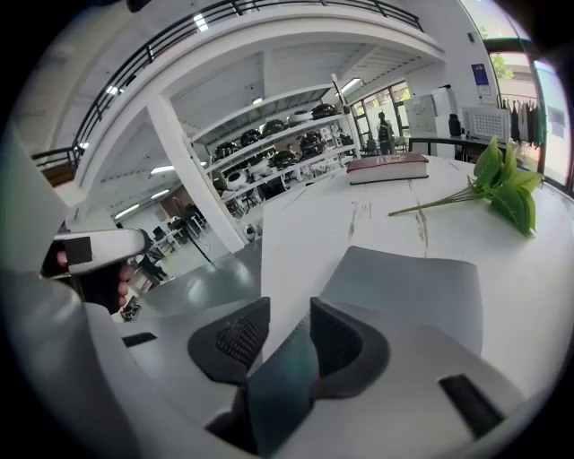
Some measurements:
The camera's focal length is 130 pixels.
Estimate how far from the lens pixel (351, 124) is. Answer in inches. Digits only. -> 54.5
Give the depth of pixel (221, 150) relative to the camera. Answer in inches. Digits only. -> 55.9
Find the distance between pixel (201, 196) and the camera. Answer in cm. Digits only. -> 152.7
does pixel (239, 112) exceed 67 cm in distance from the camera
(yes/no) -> Yes
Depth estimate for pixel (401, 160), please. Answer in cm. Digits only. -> 28.3
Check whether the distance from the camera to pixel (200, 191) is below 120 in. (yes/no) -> Yes
